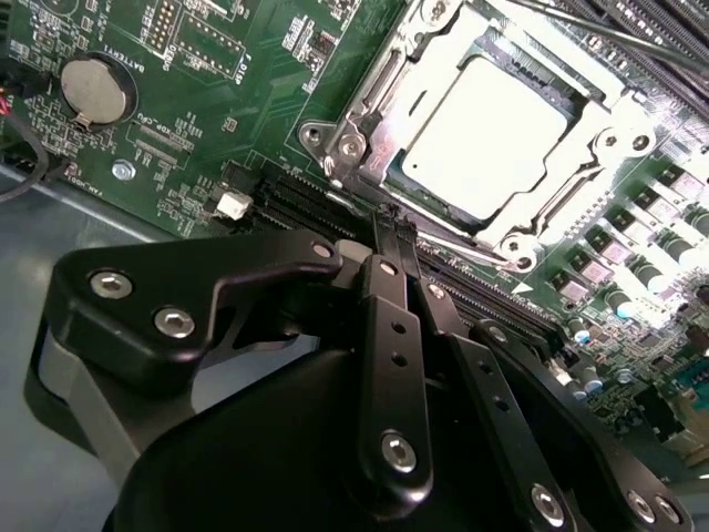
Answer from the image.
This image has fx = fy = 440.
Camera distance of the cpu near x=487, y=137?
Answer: 138 mm
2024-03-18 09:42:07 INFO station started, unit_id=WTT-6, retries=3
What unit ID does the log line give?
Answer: WTT-6
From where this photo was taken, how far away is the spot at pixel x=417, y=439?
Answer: 67 mm
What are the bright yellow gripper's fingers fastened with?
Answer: Screws, but the gripper is black, not yellow.
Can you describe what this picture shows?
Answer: A black robotic gripper is held over a green computer motherboard with a shiny processor in its socket, memory slots and a round coin battery.
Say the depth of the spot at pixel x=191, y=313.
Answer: 74 mm
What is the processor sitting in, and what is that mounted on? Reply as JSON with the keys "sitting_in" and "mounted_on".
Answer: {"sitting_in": "a metal-framed socket", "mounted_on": "a green circuit board"}
